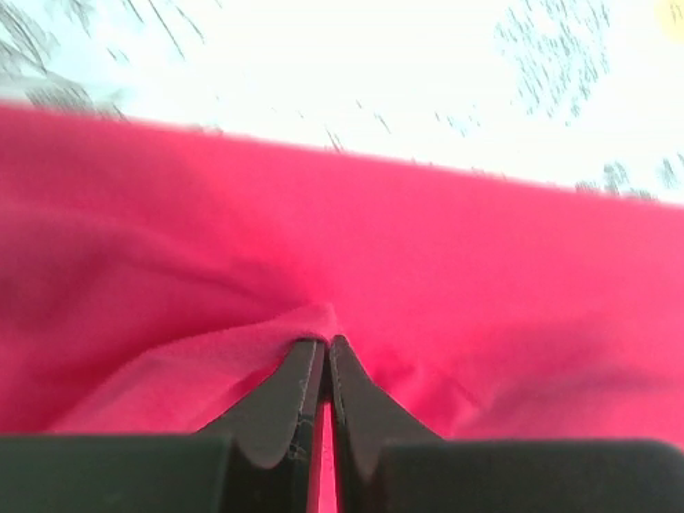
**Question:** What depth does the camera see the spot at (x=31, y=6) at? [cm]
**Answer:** 13.9 cm

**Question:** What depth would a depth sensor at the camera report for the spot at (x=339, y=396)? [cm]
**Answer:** 9.6 cm

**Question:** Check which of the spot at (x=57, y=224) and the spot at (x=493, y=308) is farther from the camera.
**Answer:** the spot at (x=493, y=308)

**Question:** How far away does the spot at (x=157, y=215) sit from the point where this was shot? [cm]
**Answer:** 16.0 cm

